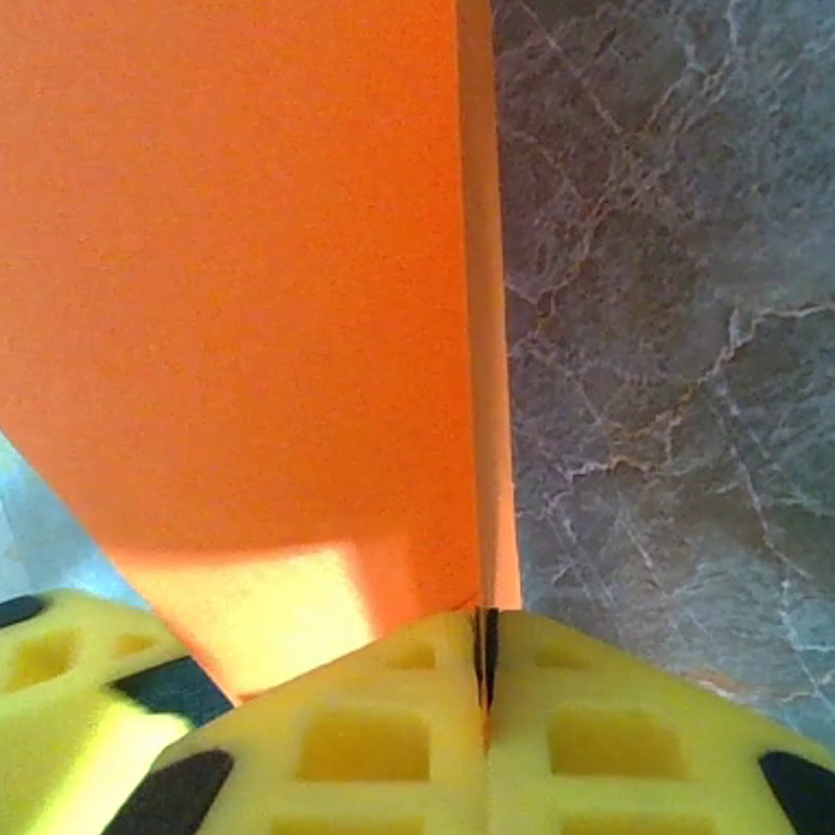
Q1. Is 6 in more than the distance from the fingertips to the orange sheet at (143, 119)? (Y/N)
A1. Y

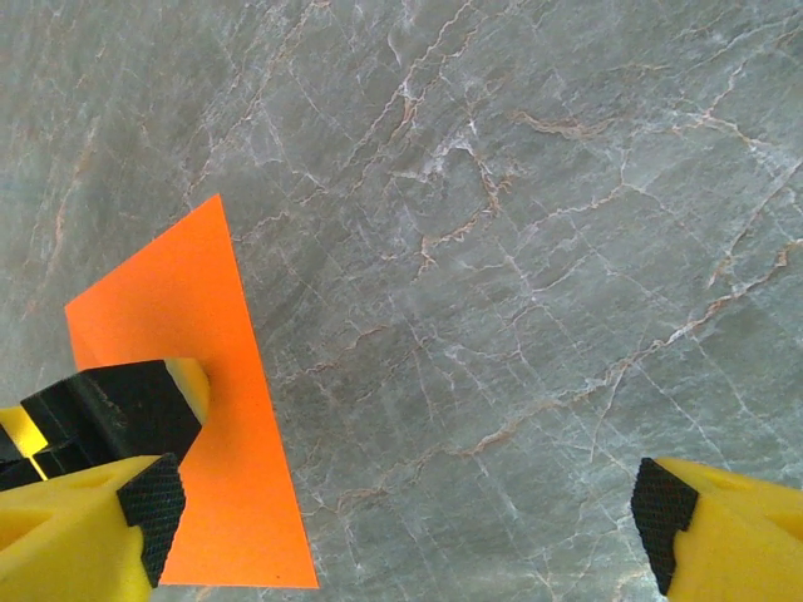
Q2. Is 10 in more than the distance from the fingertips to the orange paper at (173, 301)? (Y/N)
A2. Y

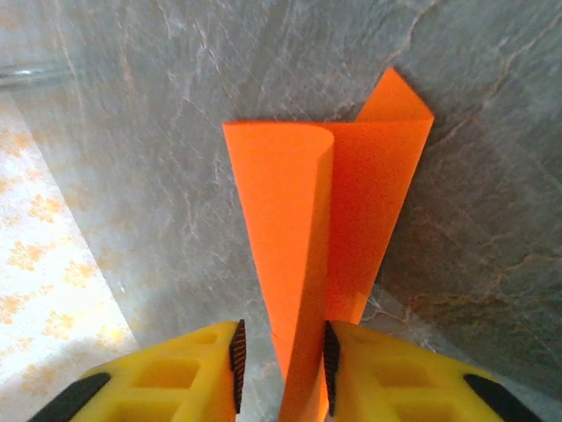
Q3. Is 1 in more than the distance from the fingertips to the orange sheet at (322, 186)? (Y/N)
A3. N

